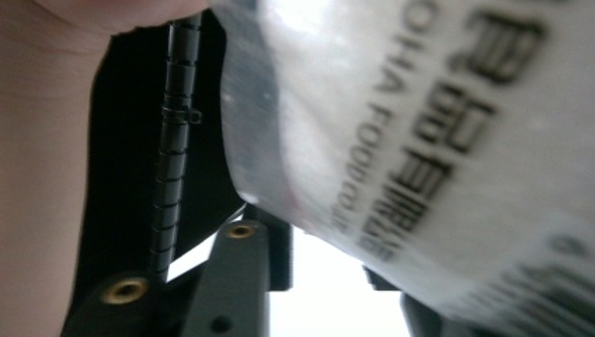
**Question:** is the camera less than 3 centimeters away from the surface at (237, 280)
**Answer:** Nope.

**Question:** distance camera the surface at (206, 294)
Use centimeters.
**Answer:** Roughly 6.2 centimeters.

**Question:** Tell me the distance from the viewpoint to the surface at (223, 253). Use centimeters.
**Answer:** Roughly 7.3 centimeters.

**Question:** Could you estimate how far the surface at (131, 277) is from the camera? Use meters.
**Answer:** Roughly 0.069 meters.

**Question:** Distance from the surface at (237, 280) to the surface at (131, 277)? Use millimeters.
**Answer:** Roughly 25 millimeters.

